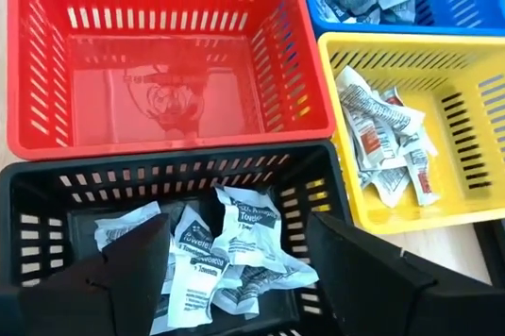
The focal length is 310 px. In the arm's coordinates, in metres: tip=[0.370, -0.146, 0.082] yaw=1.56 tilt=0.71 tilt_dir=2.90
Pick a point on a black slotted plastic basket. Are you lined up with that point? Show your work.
Black slotted plastic basket: at (28, 202)
Where the gripper would land if it went straight down: (206, 240)
Gap right in the picture ≈ -0.082 m
Gap up in the picture ≈ 0.012 m
Picture right, in the arm's axes = (cos(yaw), sin(yaw)) = (cos(1.56), sin(1.56)) = (0.011, 1.000)
Picture up, in the arm's axes = (-sin(yaw), cos(yaw)) = (-1.000, 0.011)
Move = gap right · picture right + gap up · picture up = -0.082 · (0.011, 1.000) + 0.012 · (-1.000, 0.011) = (-0.013, -0.082) m
Goal = tip + move = (0.370, -0.146) + (-0.013, -0.082) = (0.357, -0.228) m
Distance to move = √((-0.013)² + (-0.082)²) = 0.083 m
Lined up (within 0.02 m)? 0.083 ≥ 0.02, so no
